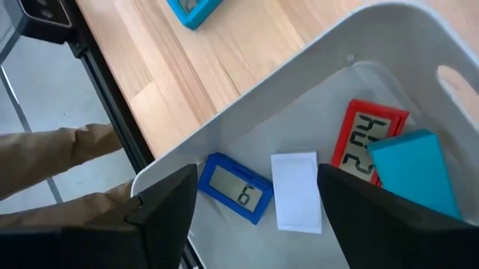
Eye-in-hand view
how long is the blue digital clock at (x=230, y=182) actually, not in the image approx. 0.062 m
Set the gripper width for the blue digital clock at (x=230, y=182): how wide is it? approx. 0.038 m
How far does the camera sit from the white bin at (x=373, y=60)? approx. 0.172 m
